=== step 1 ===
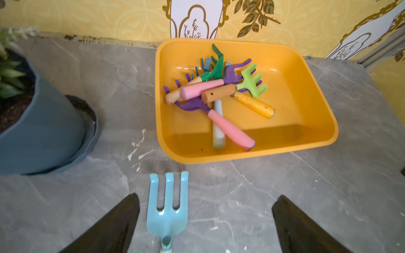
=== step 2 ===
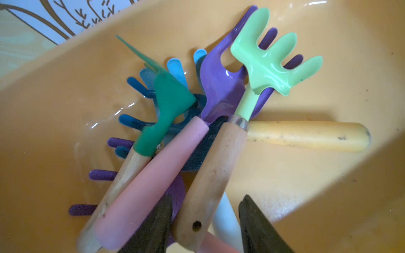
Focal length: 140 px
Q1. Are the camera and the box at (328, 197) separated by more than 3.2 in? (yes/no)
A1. Yes

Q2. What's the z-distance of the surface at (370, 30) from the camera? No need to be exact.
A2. 6 in

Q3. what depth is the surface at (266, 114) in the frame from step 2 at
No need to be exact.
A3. 6 in

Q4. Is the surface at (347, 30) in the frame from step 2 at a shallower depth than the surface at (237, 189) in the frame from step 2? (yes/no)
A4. No

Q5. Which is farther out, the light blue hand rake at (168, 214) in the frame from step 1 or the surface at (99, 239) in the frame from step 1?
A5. The light blue hand rake at (168, 214) in the frame from step 1

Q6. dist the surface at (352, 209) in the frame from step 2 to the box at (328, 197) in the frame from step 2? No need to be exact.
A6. 1 in

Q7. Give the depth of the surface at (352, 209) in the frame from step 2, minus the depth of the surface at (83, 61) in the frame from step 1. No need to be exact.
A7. -7 in

